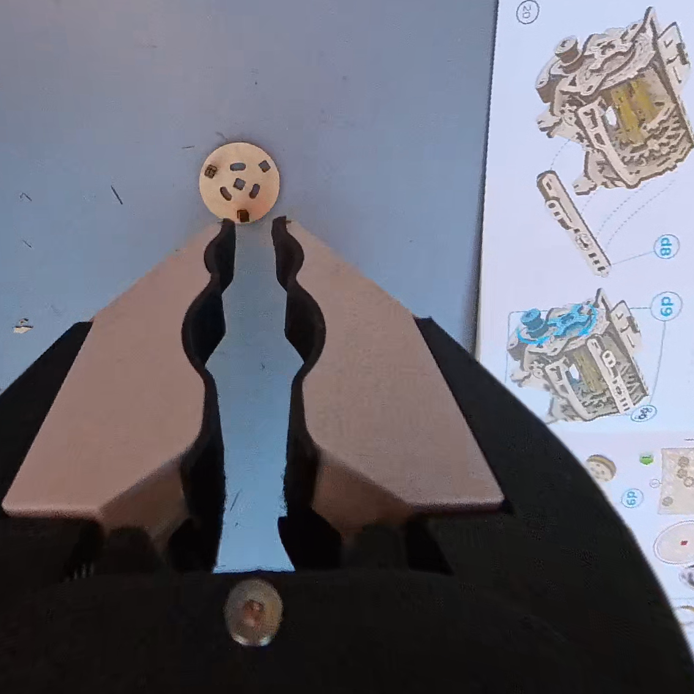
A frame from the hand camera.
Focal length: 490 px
the spot at column 455, row 230 observed depth:
16.9 centimetres
the spot at column 326, row 589 observed depth:
5.7 centimetres
Distance (the spot at column 544, row 511, the spot at column 87, row 21):
16.3 centimetres
dist the spot at column 344, row 160 to the spot at column 326, row 589:
12.9 centimetres
the spot at column 673, row 317 to the spot at column 455, row 230 straight line:
7.9 centimetres
distance from camera to the spot at column 673, row 317:
18.8 centimetres
the spot at column 544, row 511 range from camera:
7.3 centimetres
